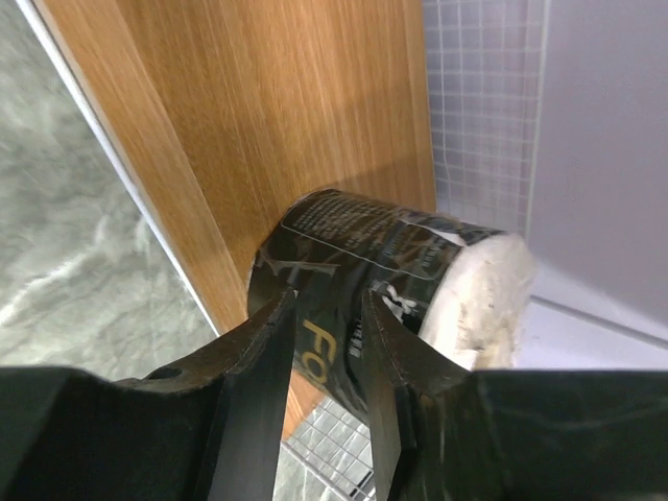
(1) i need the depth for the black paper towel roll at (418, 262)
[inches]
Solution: It's about 5.5 in away.
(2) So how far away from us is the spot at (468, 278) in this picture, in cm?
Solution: It's about 13.0 cm away.
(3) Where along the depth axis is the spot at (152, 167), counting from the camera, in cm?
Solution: 15.4 cm.
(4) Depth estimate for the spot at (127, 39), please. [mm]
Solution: About 133 mm.
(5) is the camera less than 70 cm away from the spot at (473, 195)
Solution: yes
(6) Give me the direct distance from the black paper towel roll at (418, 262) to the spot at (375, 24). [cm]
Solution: Around 14.4 cm.
